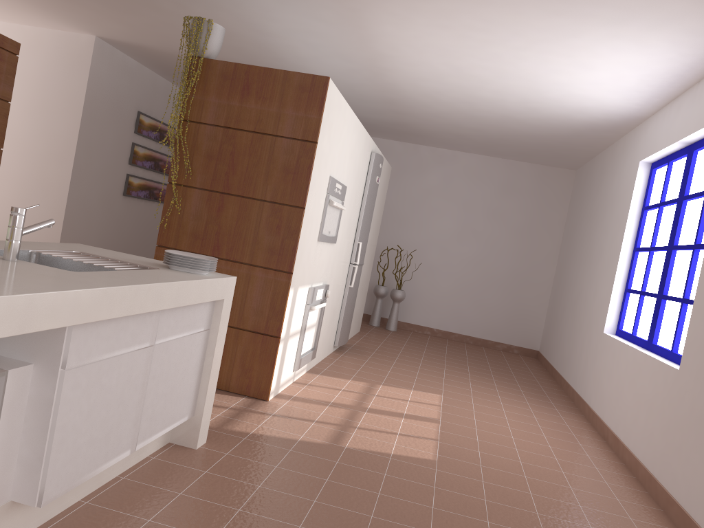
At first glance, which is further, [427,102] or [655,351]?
[427,102]

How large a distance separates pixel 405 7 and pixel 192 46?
1317 mm

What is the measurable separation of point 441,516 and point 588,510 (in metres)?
0.88

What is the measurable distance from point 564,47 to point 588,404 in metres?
2.88

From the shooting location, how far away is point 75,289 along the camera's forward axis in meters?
1.64

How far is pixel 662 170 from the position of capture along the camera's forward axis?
16.2 ft

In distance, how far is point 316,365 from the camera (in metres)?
5.00

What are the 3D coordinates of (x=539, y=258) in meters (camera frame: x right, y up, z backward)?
(2.46, 0.07, -8.01)

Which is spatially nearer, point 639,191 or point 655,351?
point 655,351

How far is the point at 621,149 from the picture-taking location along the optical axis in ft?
18.6

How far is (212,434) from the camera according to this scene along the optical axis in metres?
3.00

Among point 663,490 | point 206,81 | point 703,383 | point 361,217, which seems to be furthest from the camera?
point 361,217

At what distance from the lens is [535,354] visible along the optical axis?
801 cm

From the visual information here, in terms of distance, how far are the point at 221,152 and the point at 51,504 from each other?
233cm

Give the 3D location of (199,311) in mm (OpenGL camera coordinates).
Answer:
(-648, -202, -2582)

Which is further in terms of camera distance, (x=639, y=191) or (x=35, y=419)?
(x=639, y=191)

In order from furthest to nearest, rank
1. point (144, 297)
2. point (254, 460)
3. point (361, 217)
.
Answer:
point (361, 217)
point (254, 460)
point (144, 297)

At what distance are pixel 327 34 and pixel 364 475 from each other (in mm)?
3093

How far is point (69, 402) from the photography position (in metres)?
1.78

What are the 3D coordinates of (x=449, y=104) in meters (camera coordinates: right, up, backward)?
(0.92, 1.51, -5.75)

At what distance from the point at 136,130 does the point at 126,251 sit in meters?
1.38

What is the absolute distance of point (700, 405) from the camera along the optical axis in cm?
299

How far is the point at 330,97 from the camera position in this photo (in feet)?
12.3
